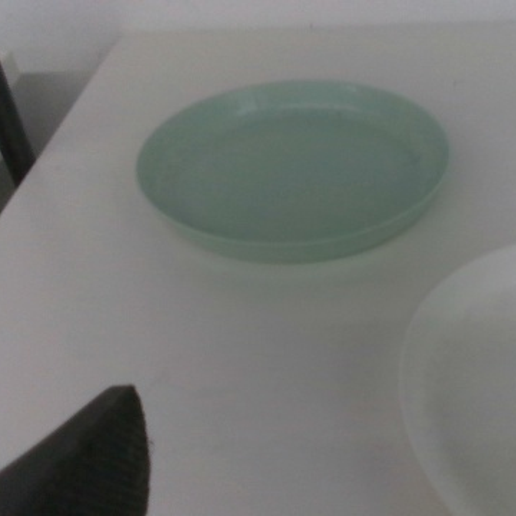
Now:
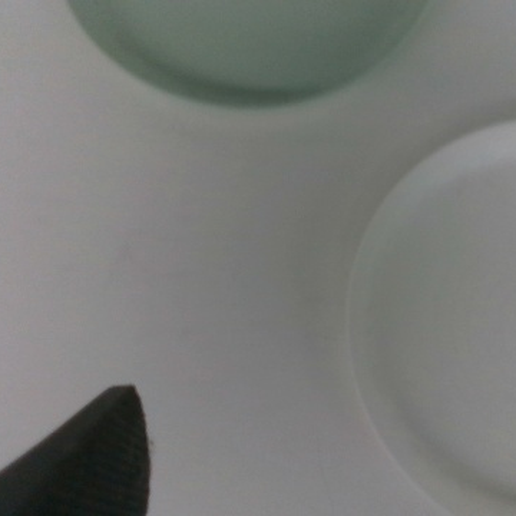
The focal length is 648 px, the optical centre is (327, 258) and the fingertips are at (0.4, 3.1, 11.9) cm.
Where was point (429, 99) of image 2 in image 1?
[457, 249]
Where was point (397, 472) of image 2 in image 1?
out of view
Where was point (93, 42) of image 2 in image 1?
[163, 226]
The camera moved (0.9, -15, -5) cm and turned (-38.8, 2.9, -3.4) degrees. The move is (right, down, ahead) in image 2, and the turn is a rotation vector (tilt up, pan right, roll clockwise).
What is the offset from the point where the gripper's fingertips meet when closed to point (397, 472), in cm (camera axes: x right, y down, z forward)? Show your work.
Same point in image 1: out of view, so can't triangulate
Depth by eye ≈ 28.5 cm
Right of the camera = (x - centre x) × depth / focal length = (397 - 327) × 28.5 / 648 = 3.1 cm
Down from the camera = (y - centre y) × depth / focal length = (472 - 258) × 28.5 / 648 = 9.4 cm
Offset = (right, down, depth) - fingertips = (3.1, 9.4, 28.5) - (0.4, 3.1, 11.9) = (2.7, 6.3, 16.6) cm
Between the fingers? no
